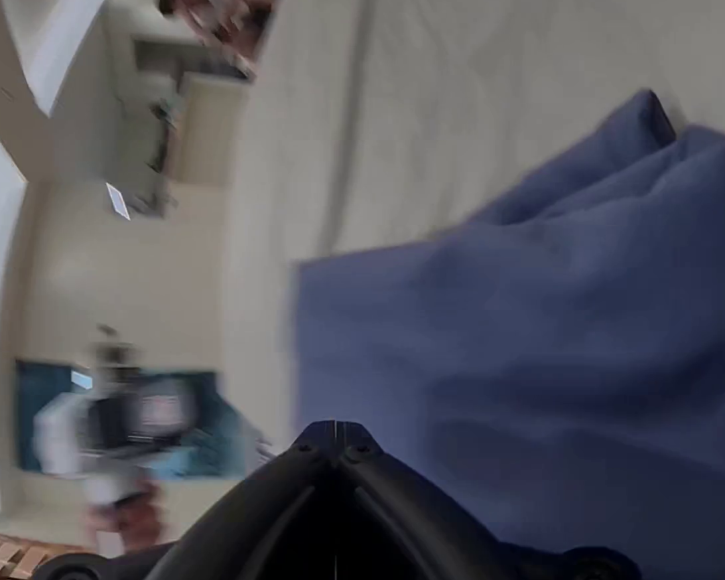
What's the distance from my viewpoint to pixel column 396, row 190, in meters? Reply in plain English. Looking through the camera, pixel column 396, row 190 is about 0.22 m away.
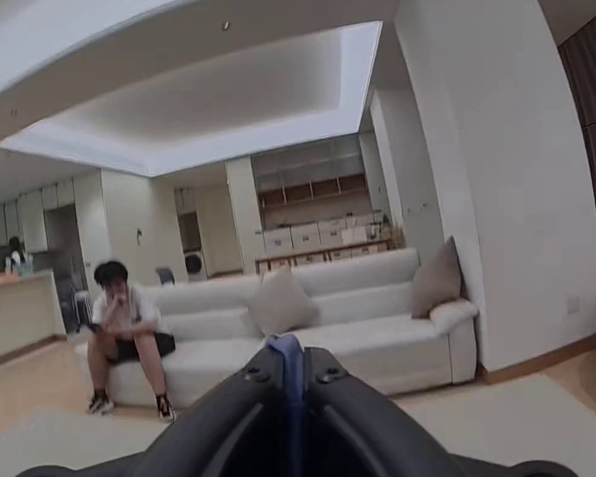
What's the distance from my viewpoint to pixel column 573, row 62, in meters? Reply in plain English. Looking through the camera, pixel column 573, row 62 is about 2.50 m away.
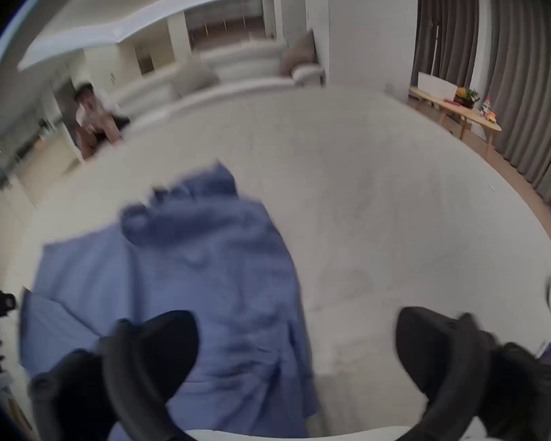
What's the distance from my viewpoint to pixel column 138, row 222, in meters? Reply in plain English. Looking through the camera, pixel column 138, row 222 is about 0.20 m away.
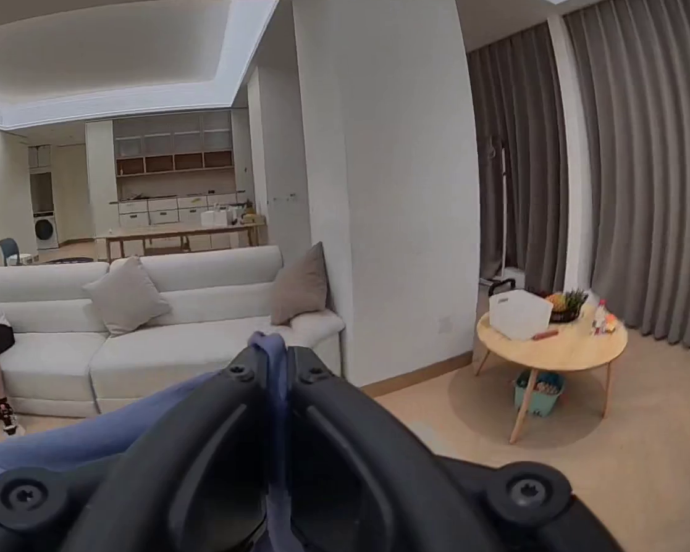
What's the distance from my viewpoint to pixel column 448, row 387, in meters? Reply in plain English. Looking through the camera, pixel column 448, row 387 is about 1.97 m away.
